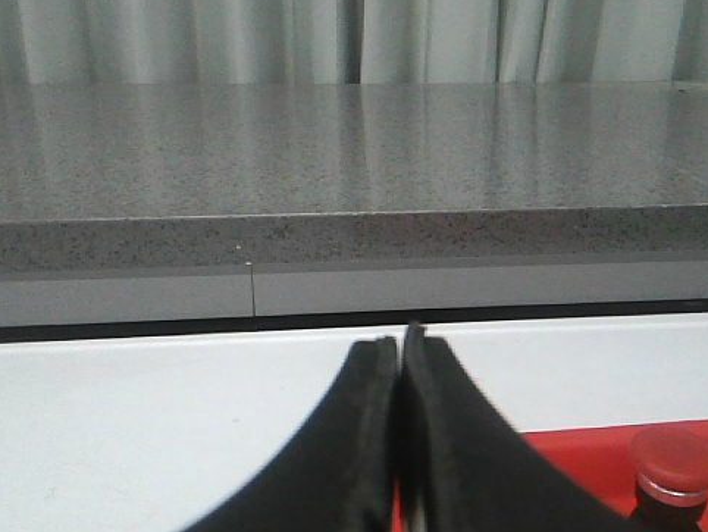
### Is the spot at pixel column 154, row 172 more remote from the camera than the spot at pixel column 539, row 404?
yep

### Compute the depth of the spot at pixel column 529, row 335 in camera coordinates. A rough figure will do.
Approximately 564 mm.

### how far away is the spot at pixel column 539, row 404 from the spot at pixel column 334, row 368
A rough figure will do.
Estimated: 148 mm.

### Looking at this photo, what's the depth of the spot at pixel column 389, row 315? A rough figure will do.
Maybe 595 mm.

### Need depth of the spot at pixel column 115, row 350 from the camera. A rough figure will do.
Estimated at 559 mm.

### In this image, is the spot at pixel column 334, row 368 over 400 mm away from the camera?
yep

